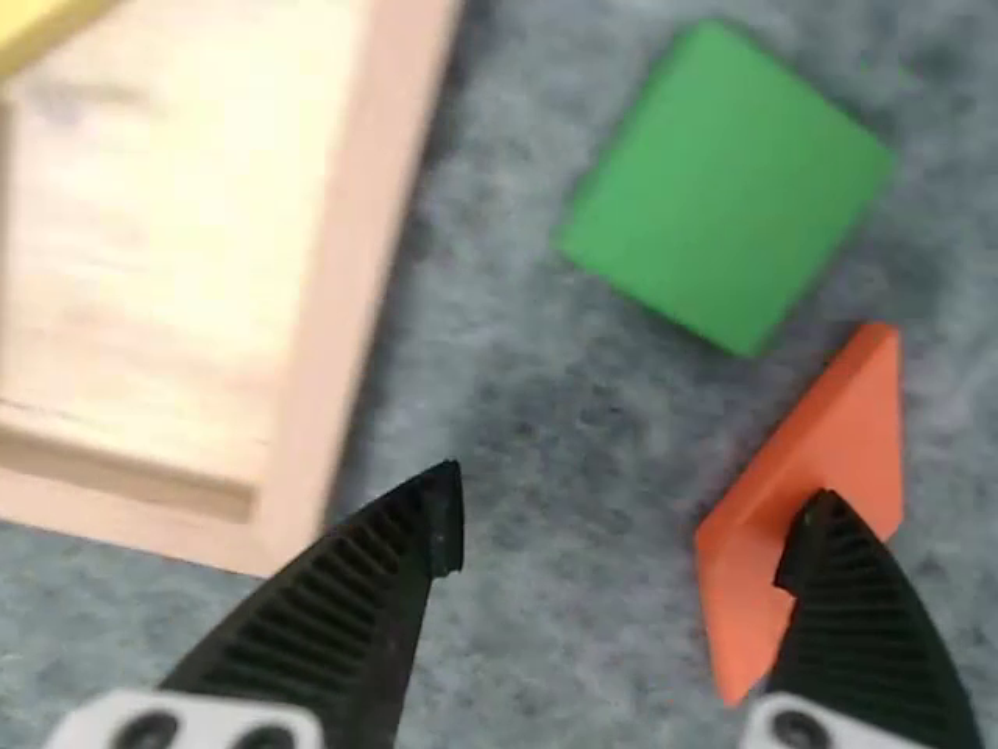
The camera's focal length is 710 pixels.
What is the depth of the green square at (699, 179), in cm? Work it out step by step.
True span ≈ 3.7 cm
Opposite edges: (624, 124), (820, 268)
Apparent span = sqrt((820 - 624)^2 + (268 - 124)^2) = 243 px
Distance from the camera = focal length * true span / apparent span = 710 * 3.7 / 243 = 10.8 cm
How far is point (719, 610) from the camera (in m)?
0.13
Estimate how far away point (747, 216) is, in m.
0.10
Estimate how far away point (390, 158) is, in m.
0.10
